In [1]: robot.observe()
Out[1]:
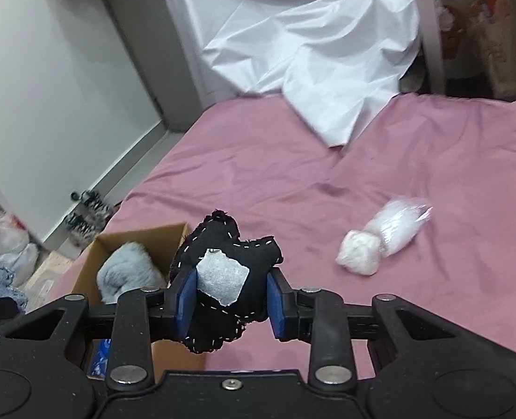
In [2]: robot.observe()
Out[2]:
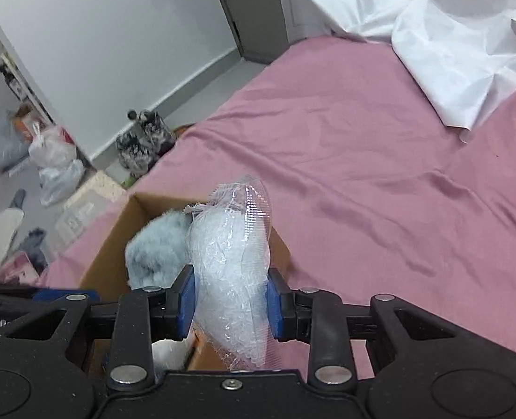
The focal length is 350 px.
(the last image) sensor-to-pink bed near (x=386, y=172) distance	39.3 centimetres
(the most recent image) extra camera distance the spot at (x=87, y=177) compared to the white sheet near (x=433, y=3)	87.4 centimetres
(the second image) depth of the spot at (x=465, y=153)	36.1 centimetres
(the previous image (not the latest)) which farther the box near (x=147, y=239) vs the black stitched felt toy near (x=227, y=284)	The box
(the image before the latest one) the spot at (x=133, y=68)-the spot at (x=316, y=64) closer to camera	The spot at (x=316, y=64)
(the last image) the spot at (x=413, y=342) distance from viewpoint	6.8 centimetres
